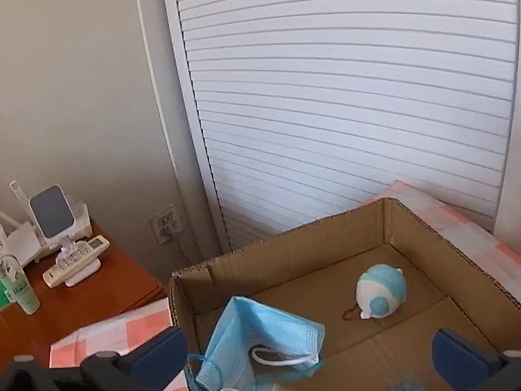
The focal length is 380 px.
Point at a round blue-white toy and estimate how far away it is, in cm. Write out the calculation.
Position in the image: (380, 288)
Endpoints: (379, 264), (383, 317)
Apparent size = sqrt((383 - 379)^2 + (317 - 264)^2) = 53 px
Real size: about 5.0 cm
Depth = focal length * real size / apparent size = 380 * 5.0 / 53 = 35.8 cm
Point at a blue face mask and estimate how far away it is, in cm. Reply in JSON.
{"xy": [248, 325], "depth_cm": 32.3}
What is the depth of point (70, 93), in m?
0.666
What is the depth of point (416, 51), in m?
0.450
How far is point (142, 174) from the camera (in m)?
0.889
